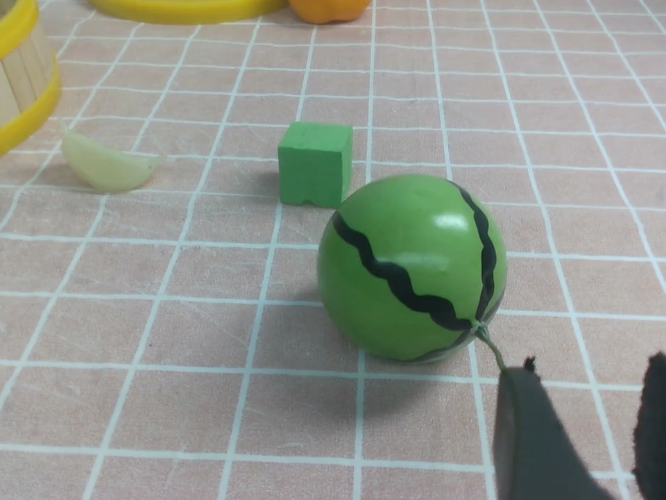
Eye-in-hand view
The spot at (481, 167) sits 38.1 cm from the camera.
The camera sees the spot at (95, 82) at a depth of 45.7 cm.
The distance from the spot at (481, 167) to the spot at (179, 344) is 20.9 cm.
